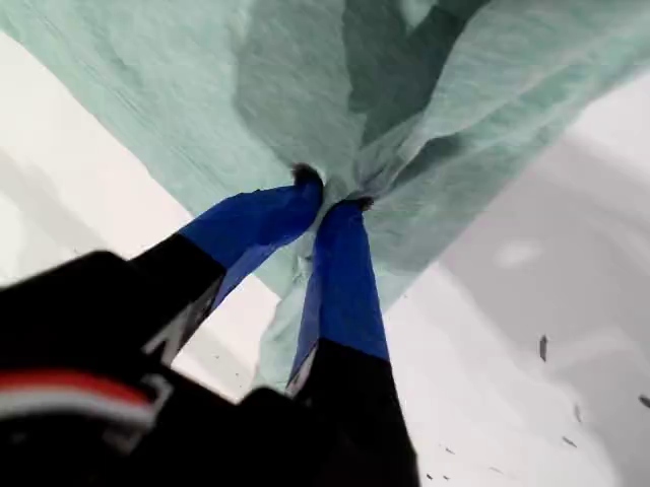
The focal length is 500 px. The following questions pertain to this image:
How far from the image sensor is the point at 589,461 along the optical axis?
0.236 meters

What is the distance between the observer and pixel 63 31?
22.9cm

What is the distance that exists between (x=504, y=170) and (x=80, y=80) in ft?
0.655

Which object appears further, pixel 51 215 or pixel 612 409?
pixel 51 215

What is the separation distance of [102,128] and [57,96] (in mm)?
29

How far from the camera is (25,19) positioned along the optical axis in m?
0.234

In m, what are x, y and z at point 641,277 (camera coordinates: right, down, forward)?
(0.112, 0.012, 0.176)

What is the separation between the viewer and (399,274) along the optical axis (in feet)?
0.694

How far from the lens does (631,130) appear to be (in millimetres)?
152

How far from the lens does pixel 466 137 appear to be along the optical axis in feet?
0.536

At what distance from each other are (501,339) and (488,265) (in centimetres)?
4.0

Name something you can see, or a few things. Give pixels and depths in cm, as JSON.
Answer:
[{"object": "table", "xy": [528, 335], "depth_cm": 21.1}]

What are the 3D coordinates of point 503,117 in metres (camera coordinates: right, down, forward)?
(0.056, -0.039, 0.156)

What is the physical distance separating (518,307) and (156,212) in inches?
7.53

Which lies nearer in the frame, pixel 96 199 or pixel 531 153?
pixel 531 153

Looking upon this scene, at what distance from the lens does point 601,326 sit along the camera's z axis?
7.60 inches

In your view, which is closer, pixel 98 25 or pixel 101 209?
pixel 98 25

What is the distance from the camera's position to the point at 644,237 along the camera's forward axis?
16.8cm
